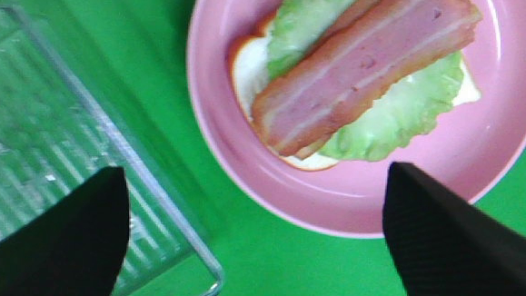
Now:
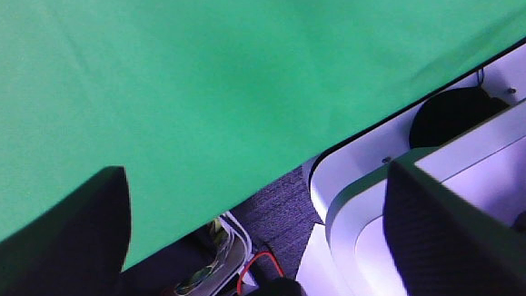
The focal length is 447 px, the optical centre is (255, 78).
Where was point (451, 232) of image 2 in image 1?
on the gripper
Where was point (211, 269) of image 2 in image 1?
out of view
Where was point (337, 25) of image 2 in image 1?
out of view
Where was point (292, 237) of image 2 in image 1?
out of view
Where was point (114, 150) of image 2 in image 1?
out of view
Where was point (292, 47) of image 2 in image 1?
out of view
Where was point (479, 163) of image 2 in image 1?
out of view
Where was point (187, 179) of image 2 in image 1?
out of view
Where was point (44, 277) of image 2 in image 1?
on the gripper
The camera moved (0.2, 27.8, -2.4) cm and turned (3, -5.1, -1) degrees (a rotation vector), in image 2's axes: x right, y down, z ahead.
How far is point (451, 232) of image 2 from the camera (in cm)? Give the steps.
In image 1: it moves with the camera, so can't triangulate
Estimated depth ~ 8.7 cm
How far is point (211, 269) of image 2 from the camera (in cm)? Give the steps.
In image 1: out of view, so can't triangulate
Estimated depth ~ 91.0 cm
